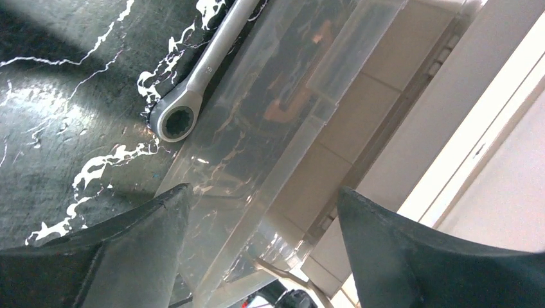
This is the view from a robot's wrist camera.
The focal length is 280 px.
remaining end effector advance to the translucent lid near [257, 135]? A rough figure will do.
About 2 inches

